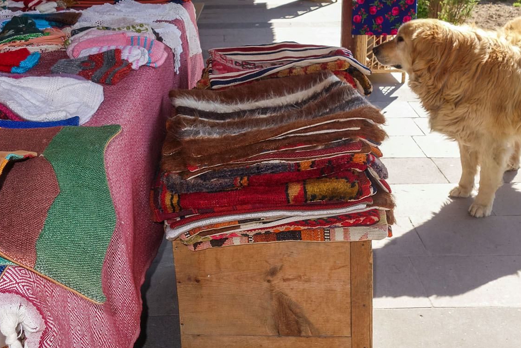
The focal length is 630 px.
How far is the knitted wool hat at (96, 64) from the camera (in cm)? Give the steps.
Edge pixels: (53, 73), (124, 59)
Real size ≈ 26.0 cm
Size in the image = √((124 - 53)² + (73 - 59)²) = 72 px
Distance = focal length · real size / size in the image = 630 · 26.0 / 72 = 227.5 cm
